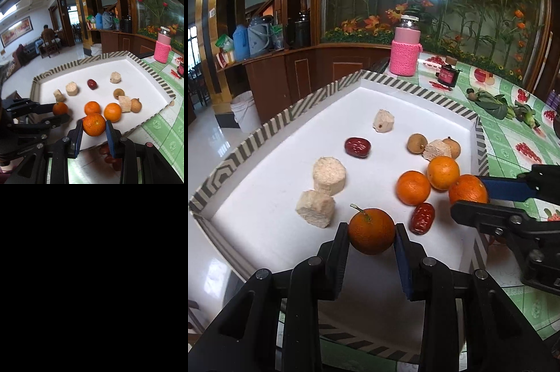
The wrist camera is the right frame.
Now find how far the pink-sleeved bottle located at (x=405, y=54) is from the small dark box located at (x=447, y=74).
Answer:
13.1 cm
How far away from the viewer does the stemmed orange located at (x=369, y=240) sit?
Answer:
10.0 cm
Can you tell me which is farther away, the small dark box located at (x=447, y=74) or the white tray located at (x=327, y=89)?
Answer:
the small dark box
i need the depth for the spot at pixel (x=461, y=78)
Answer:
49.1 cm
